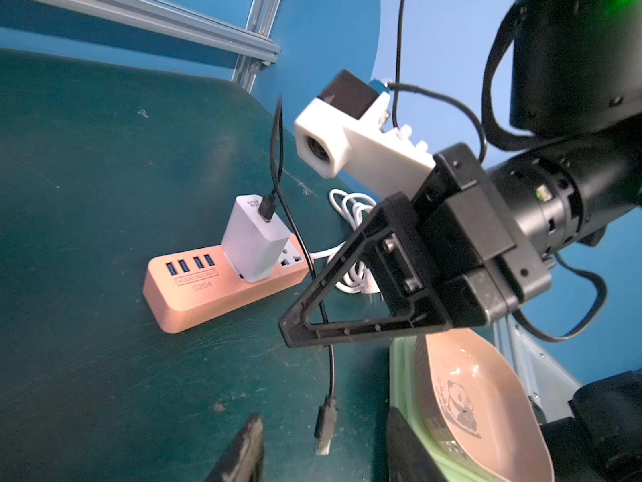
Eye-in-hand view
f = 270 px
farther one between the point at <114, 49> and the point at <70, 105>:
the point at <114, 49>
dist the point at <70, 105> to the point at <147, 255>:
19 cm
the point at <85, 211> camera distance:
23 cm
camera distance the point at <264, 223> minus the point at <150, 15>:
-16 cm
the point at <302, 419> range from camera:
21 cm
